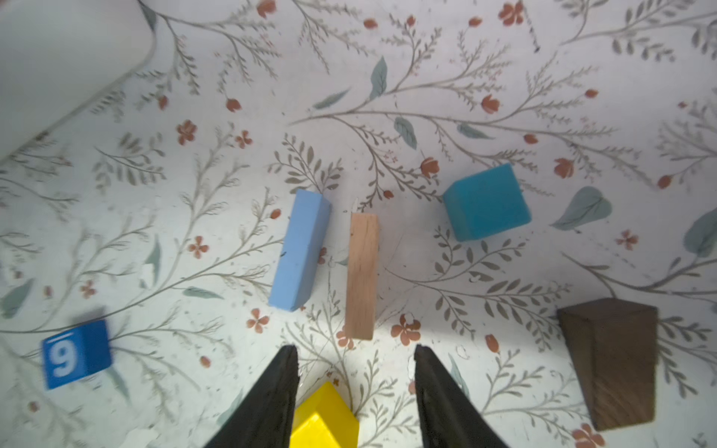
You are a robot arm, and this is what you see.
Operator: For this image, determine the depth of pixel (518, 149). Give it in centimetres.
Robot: 15.3 cm
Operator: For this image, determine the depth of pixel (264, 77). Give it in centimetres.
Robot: 18.0 cm
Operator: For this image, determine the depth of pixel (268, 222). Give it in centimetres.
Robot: 16.6 cm
